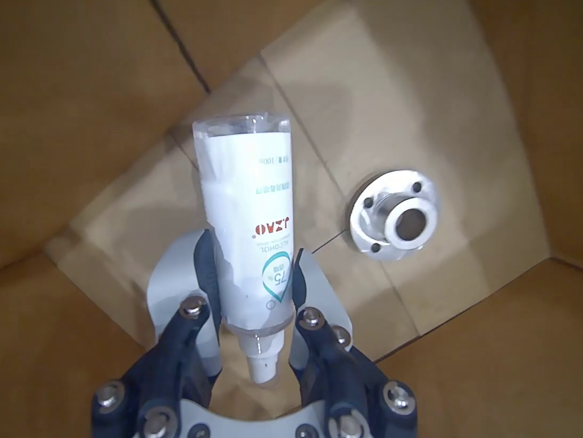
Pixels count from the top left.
Judging by the image, how wide do you think the flange is?
A: 1.9 inches B: 3.6 inches C: 0.5 inches D: 1.0 inches

A

